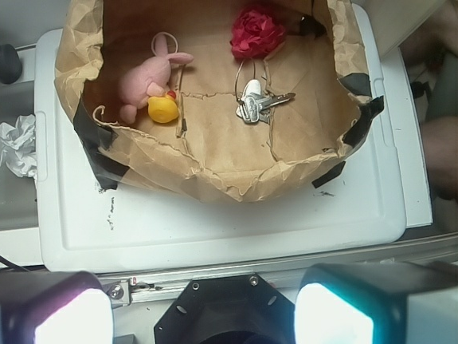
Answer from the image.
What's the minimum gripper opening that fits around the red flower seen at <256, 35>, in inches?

Probably around 2.0 in.

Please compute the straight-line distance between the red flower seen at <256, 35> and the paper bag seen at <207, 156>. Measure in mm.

About 137 mm.

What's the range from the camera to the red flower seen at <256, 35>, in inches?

That's 10.6 in.

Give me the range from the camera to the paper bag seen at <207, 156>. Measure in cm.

The paper bag seen at <207, 156> sits about 29.2 cm away.

